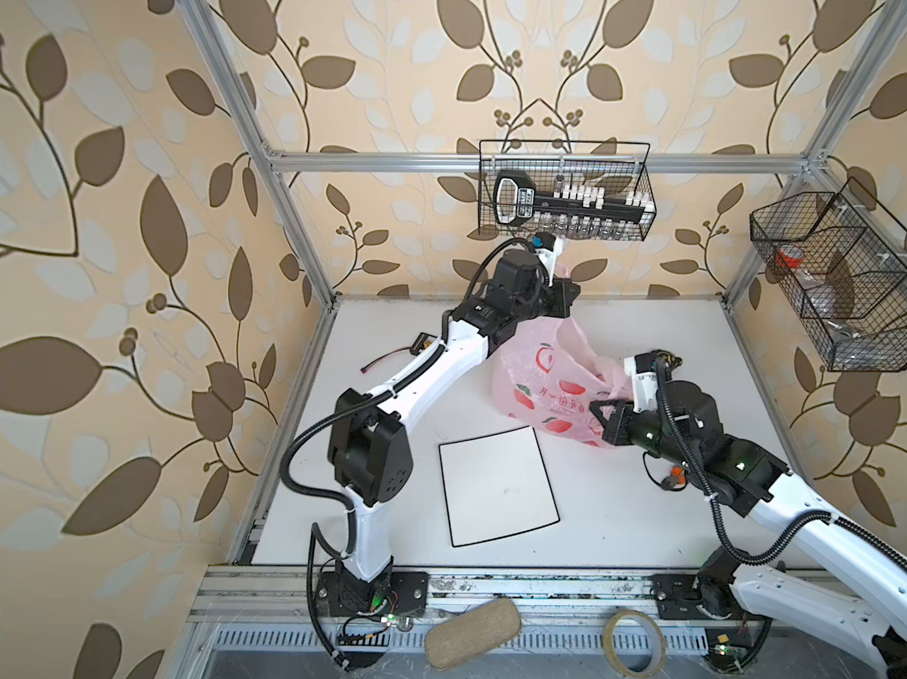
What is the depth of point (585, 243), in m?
1.147
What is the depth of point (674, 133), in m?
0.902
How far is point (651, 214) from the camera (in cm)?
84.9
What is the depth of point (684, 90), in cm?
83.9
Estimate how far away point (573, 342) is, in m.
0.853
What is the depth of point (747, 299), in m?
1.200
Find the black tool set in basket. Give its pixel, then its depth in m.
(564, 210), 0.867 m
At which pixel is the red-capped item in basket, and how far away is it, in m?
(790, 259), 0.904 m
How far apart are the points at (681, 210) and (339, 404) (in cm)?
92.6
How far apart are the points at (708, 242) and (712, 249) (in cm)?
2.9
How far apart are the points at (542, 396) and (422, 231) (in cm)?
54.5
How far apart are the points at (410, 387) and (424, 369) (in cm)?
3.2
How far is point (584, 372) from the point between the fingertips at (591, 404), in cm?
7.6
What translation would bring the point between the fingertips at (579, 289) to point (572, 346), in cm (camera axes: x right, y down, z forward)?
-0.5, 11.1, 4.2
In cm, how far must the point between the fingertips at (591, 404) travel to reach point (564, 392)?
13.0
